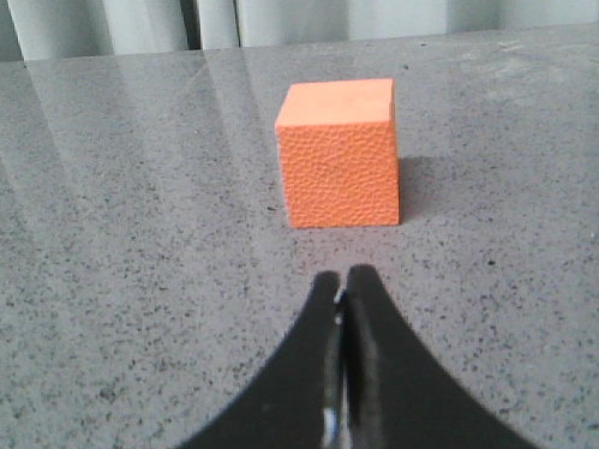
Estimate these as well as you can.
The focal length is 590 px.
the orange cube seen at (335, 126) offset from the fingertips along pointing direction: 7 in
